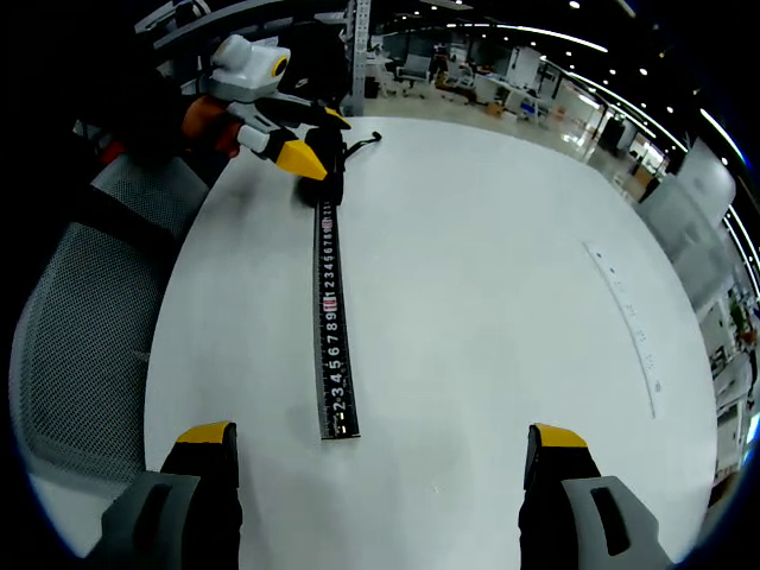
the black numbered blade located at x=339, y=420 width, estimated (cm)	2
